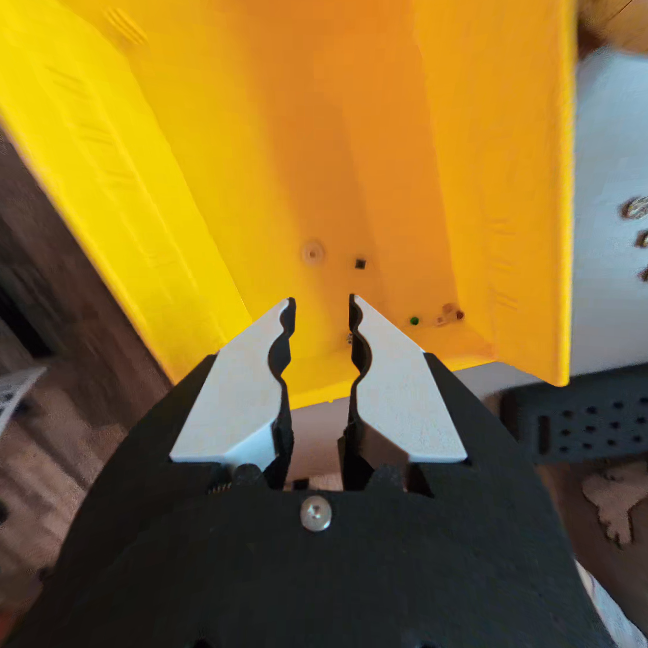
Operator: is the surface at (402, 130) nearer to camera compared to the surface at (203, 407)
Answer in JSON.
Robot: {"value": false}
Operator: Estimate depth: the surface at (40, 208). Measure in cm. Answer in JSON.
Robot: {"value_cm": 91.1}
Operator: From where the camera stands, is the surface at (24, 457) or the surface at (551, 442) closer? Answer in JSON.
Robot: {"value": "surface at (551, 442)"}
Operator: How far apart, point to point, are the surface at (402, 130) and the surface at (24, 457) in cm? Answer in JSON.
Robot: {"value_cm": 218.0}
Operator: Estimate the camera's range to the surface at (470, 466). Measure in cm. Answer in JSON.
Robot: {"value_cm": 6.1}
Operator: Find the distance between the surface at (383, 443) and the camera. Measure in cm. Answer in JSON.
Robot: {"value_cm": 6.7}
